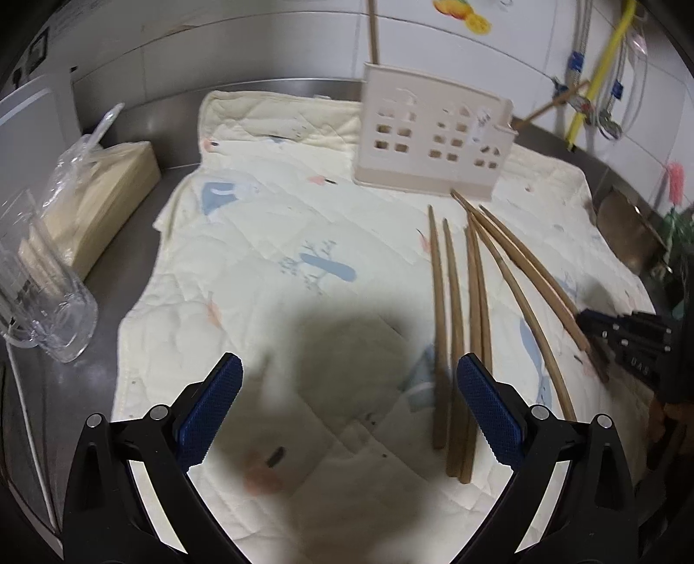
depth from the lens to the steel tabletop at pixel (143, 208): 261 mm
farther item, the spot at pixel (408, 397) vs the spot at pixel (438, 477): the spot at pixel (408, 397)
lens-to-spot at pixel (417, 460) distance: 121 mm
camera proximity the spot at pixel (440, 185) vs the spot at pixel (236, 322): the spot at pixel (236, 322)
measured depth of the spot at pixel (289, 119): 296 mm
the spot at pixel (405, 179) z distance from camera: 292 mm
